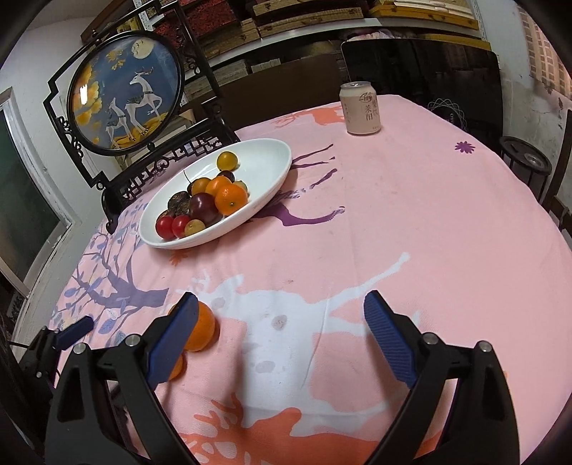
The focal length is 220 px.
Looking at this photo, what's the depth of the spot at <220, 177>? I need it in cm. Return JSON. Answer: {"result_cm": 28.4}
The spot at <422, 201> or the spot at <456, 342>, farther from camera? Return JSON. Answer: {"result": "spot at <422, 201>"}
Give me the depth of the spot at <181, 117>. I need it in cm. Return JSON. Answer: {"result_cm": 102.5}
Is it the case that the spot at <148, 320> is closer to the camera than the spot at <187, 196>? Return JSON. Answer: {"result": true}
Please verify whether the lens is less than 30 centimetres from the spot at <255, 328>. Return JSON. Answer: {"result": true}
Now find how far the spot at <187, 196> is from the spot at <456, 342>. I need it in cm. Return JSON. Answer: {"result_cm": 37.3}
